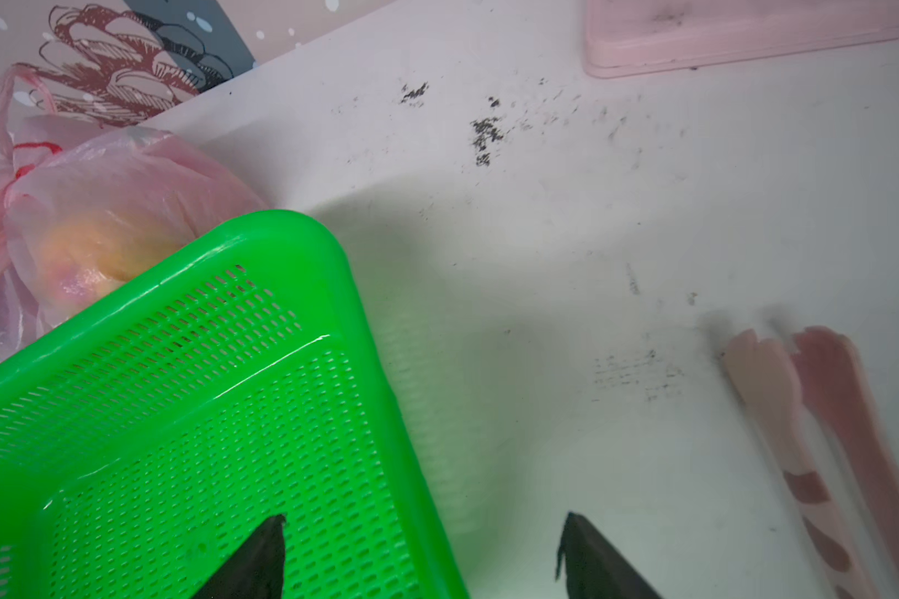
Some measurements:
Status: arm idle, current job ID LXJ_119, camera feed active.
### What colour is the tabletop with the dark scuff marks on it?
White

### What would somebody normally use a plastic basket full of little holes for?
Draining or storing things

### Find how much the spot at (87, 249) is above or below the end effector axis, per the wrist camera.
2.4 centimeters up

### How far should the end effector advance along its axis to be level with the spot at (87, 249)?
15.7 centimeters

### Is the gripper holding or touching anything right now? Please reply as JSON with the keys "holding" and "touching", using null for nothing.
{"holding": null, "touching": null}

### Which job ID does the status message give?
LXJ_119

